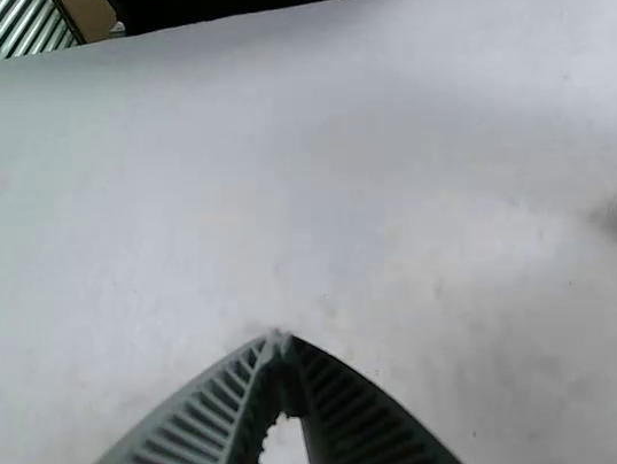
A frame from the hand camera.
What's the depth to pixel (146, 70) in inches? Digits only.
Answer:
16.3
Work out how far pixel (384, 97) is from the camera's viewpoint. Answer in inches. Digits only.
Answer:
13.0
What's the range from the camera to pixel (354, 316) in inches? Digits only.
Answer:
8.9
Distance of pixel (146, 70) relative to pixel (67, 205) in inches? Digits only.
Answer:
5.8
Which is further off, pixel (273, 269) or pixel (278, 408)?
Answer:
pixel (273, 269)
